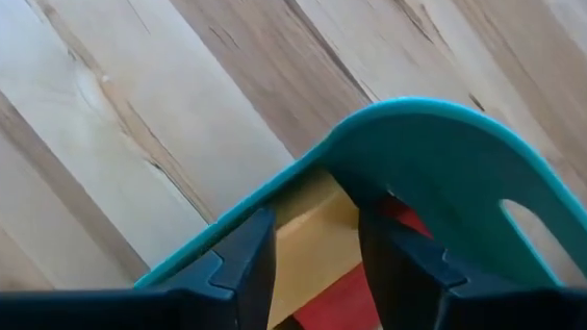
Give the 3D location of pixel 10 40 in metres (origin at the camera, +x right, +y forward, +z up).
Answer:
(-0.130, 0.153, 0.057)

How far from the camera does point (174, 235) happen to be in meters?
0.16

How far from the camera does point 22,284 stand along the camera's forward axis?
0.17 metres

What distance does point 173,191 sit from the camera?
162 millimetres

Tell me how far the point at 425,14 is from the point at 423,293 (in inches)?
5.18

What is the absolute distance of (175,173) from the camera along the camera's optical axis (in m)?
0.16

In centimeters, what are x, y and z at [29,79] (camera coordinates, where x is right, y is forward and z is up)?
(-12.3, 15.5, 4.0)

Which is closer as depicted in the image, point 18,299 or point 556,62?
point 18,299

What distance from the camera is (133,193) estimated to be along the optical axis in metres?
0.16

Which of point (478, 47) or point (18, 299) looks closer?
point (18, 299)

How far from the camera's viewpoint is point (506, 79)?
156mm

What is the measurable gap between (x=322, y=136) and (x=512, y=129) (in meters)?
0.09

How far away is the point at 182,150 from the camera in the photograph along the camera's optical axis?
0.523 ft

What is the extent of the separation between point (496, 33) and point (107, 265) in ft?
0.70

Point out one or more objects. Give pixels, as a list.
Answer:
- teal plastic bin [440,168]

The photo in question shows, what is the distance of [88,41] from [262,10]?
3.18 inches

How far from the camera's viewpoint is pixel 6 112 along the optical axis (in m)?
0.16

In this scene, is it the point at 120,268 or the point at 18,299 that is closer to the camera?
the point at 18,299
